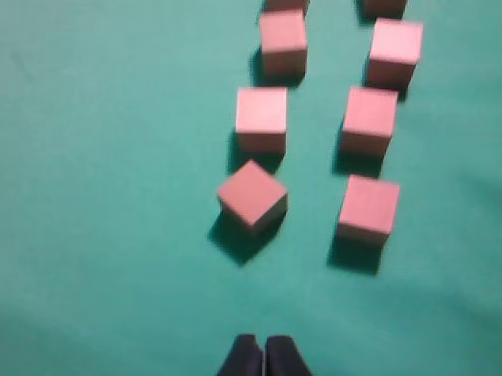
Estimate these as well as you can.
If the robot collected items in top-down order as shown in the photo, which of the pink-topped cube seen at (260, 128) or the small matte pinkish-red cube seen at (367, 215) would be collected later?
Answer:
the small matte pinkish-red cube
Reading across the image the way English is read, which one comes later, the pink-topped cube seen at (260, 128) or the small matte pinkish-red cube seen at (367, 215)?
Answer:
the small matte pinkish-red cube
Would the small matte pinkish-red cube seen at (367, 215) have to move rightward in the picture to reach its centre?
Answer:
no
